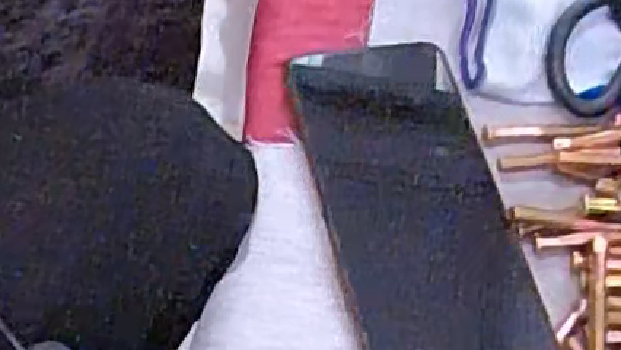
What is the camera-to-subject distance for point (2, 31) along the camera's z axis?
590 millimetres

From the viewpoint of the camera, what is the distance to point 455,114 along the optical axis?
435 mm

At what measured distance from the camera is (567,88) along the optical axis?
1.480 feet

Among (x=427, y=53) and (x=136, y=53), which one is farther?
(x=136, y=53)

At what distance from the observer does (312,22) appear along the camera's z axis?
46.0 centimetres

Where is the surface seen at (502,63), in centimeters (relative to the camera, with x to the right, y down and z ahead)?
(9.1, -5.3, 45.0)

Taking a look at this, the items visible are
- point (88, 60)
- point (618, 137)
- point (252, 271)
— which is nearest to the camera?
point (252, 271)

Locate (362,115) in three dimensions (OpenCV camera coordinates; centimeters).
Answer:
(2.3, -2.7, 42.7)

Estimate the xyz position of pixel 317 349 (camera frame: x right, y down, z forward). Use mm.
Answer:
(3, 68, 370)

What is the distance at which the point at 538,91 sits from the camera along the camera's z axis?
450mm

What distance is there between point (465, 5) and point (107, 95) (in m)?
0.277

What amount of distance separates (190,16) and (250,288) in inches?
12.03

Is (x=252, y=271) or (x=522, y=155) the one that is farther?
(x=522, y=155)

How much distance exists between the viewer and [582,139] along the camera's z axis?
43.1 centimetres

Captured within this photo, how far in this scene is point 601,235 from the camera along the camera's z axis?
0.407 meters

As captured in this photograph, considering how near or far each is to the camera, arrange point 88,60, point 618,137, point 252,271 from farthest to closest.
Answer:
point 88,60 > point 618,137 > point 252,271

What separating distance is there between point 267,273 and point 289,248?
0.014 metres

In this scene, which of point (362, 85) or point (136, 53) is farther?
point (136, 53)

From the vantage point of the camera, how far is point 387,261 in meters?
0.392

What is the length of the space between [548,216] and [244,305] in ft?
0.456

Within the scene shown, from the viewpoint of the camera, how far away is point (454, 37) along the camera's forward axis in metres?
0.454

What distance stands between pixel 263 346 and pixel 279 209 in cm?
6.2

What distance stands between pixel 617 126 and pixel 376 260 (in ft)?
0.428
